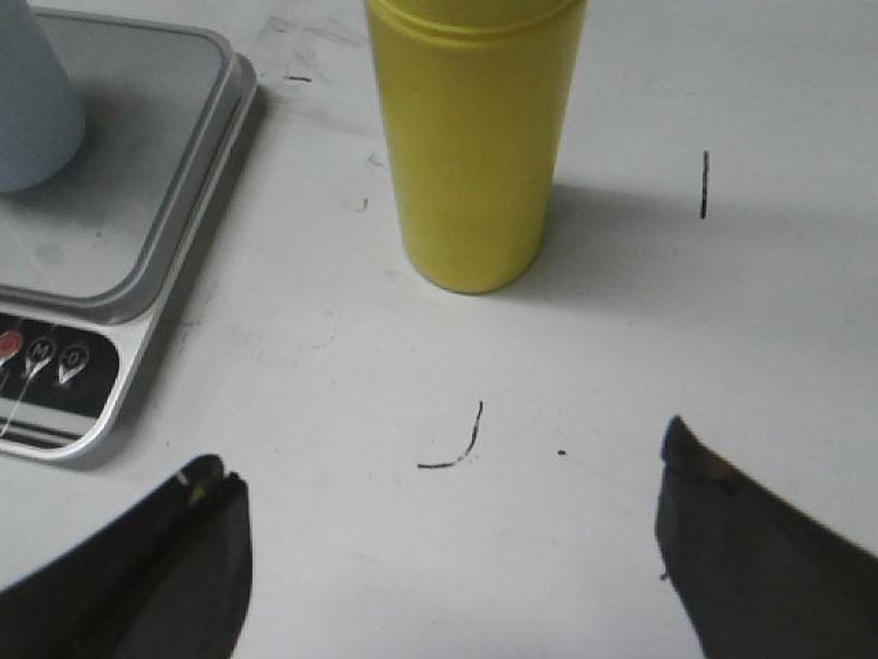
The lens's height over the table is 10 in.
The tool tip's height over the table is 6 in.
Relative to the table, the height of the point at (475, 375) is 0 in.
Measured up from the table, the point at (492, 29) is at 6 in.
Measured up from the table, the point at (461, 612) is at 0 in.
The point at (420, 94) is 5 in above the table.
